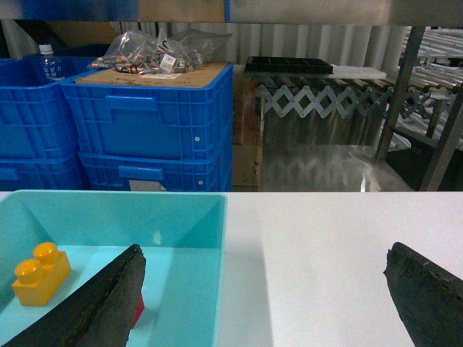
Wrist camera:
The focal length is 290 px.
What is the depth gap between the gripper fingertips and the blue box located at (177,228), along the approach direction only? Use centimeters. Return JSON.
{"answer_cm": 27.1}
